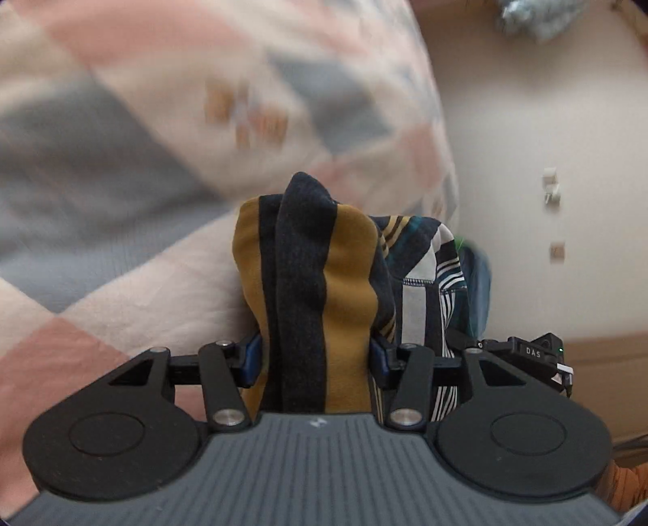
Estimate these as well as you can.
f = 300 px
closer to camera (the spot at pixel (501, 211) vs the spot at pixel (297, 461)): the spot at pixel (297, 461)
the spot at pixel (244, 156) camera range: 19.2 cm
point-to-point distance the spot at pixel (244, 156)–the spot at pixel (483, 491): 20.7 cm
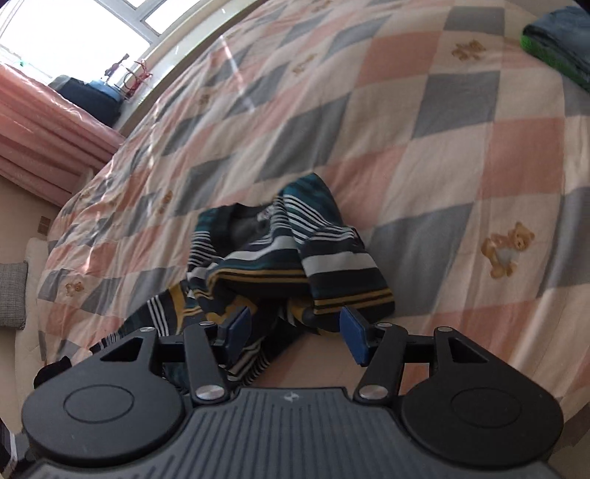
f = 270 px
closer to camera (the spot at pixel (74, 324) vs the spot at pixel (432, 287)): the spot at pixel (432, 287)
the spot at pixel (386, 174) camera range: 35.7 cm
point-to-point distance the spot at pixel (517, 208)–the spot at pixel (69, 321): 109.9 cm
